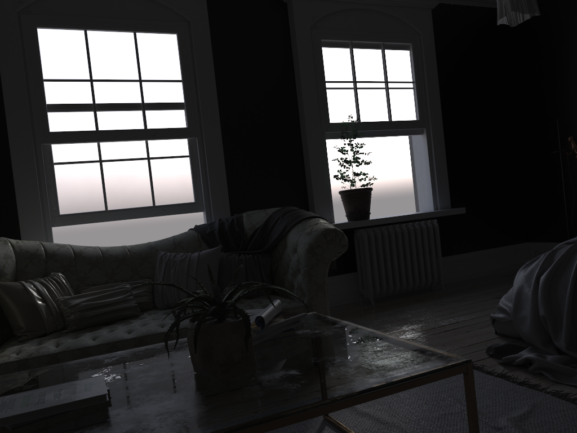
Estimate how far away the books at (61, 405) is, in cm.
156.9
